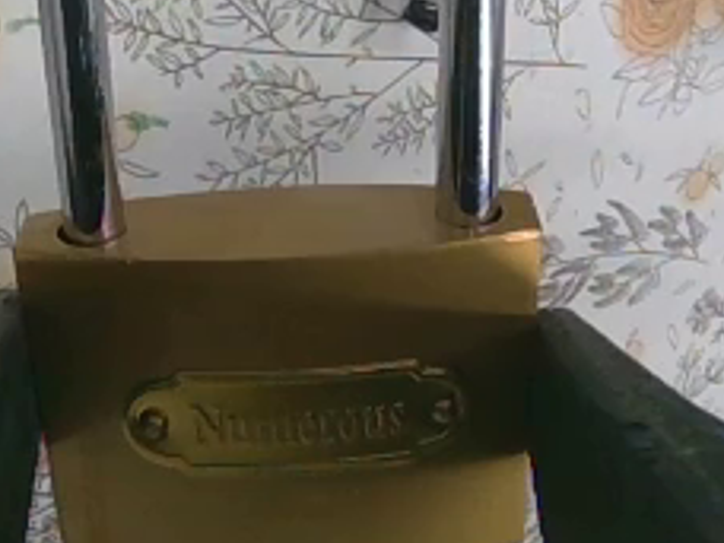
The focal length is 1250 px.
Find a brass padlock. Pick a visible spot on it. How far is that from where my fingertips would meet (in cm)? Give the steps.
Where the fingertips would meet: at (284, 334), depth ≈ 14.9 cm
Brass padlock: at (281, 369), depth ≈ 13.7 cm
Forward = object depth - fingertip depth = 13.7 - 14.9 = -1.2 cm
Right of the fingertips ≈ 0.0 cm
Down from the fingertips ≈ 0.2 cm
Distance = √(forward² + right² + down²) = √((-1.2)² + 0.0² + 0.2²) = 1.2 cm
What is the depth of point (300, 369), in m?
0.14
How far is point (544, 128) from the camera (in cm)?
34.7
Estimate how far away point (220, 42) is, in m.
0.27
